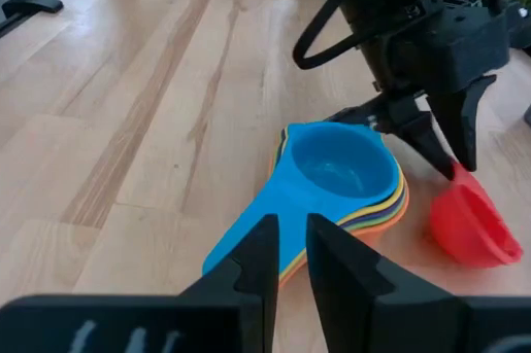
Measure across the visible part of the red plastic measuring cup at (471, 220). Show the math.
Actual span ≈ 4.8 cm
Edge pixels: (436, 242), (494, 206)
Span in the image = √((494 − 436)² + (242 − 206)²) = 68 px
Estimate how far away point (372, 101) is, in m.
0.274
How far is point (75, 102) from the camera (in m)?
0.286
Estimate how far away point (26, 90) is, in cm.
28.8
